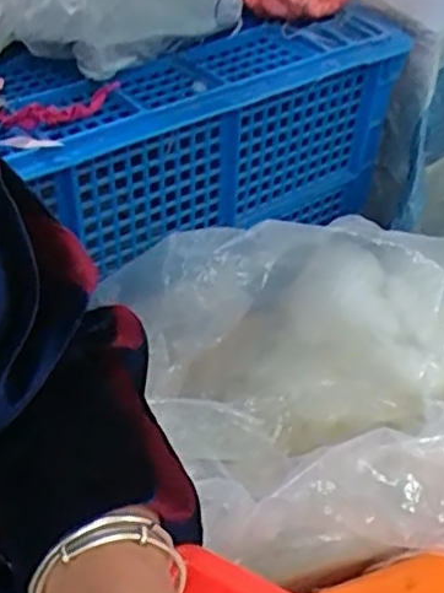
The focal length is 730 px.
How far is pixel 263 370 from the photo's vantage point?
0.715 metres

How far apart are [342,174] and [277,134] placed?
140 millimetres

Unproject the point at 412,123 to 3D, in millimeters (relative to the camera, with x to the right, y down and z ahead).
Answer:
(206, -186, 799)

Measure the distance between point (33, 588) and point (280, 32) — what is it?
576mm

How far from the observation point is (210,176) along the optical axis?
67.9cm

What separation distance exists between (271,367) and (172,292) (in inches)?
6.35

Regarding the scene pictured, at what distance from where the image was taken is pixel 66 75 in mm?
663

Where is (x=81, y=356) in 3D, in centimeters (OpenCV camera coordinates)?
(-7.1, 3.1, 36.7)

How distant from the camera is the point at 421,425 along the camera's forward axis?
66.8cm

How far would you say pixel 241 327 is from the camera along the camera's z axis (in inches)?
27.21

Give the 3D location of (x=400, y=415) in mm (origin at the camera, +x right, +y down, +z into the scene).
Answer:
(170, 114, 692)

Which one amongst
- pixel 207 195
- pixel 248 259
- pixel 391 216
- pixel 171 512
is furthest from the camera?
pixel 391 216

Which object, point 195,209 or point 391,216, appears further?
point 391,216

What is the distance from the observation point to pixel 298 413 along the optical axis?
27.32 inches

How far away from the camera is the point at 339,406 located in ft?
2.298

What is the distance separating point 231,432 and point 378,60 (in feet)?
1.309

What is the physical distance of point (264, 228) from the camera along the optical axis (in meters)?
0.617

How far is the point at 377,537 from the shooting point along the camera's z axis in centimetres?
55.1

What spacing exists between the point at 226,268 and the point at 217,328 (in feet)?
0.192

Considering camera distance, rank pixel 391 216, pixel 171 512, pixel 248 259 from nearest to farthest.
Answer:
pixel 171 512
pixel 248 259
pixel 391 216

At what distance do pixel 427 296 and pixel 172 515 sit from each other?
41.5cm

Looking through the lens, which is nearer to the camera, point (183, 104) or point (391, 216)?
point (183, 104)

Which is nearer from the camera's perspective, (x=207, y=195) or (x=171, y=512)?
(x=171, y=512)
